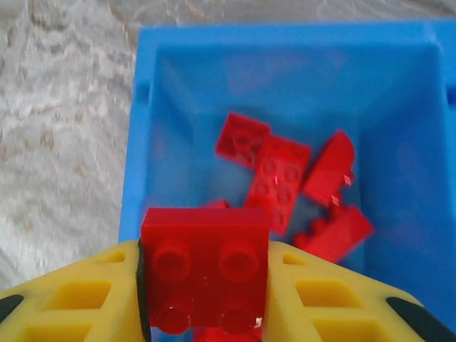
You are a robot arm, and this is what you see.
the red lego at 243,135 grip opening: 29 mm
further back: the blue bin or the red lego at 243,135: the red lego
